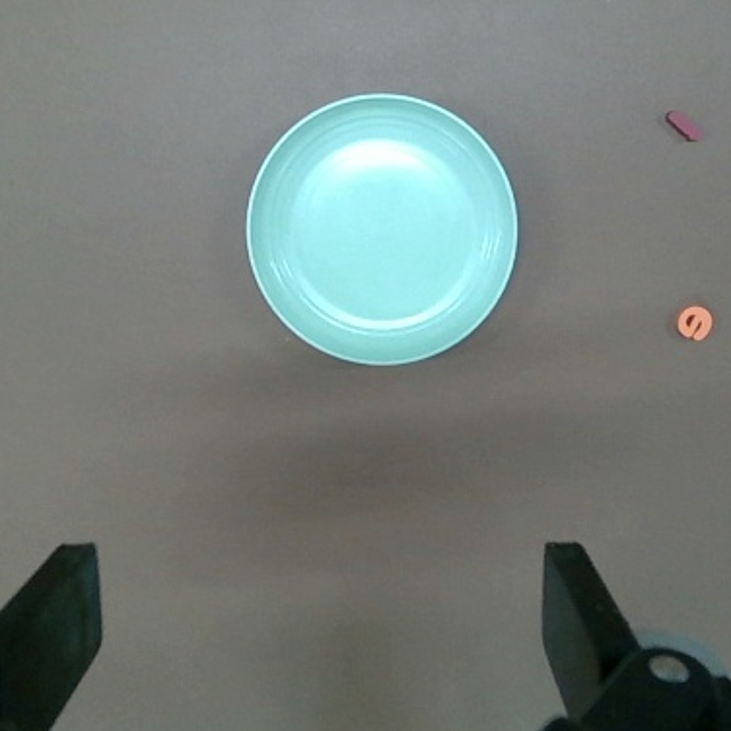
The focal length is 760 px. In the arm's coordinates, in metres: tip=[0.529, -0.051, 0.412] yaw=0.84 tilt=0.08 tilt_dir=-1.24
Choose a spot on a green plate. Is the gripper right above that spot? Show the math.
Green plate: at (380, 232)
Spot straight below the gripper: (380, 269)
Offset right in the image ≈ 0.000 m
Offset up in the image ≈ 0.028 m
Image right, in the arm's axes = (cos(yaw), sin(yaw)) = (cos(0.84), sin(0.84)) = (0.667, 0.745)
Image up, in the arm's axes = (-sin(yaw), cos(yaw)) = (-0.745, 0.667)
Move = offset right × image right + offset up × image up = 0.000 × (0.667, 0.745) + 0.028 × (-0.745, 0.667) = (-0.021, 0.019) m
Goal = tip + move = (0.529, -0.051) + (-0.021, 0.019) = (0.508, -0.032) m
Length of the move = √((-0.021)² + 0.019²) = 0.028 m
Lined up (within 0.02 m)? 0.028 ≥ 0.02, so no
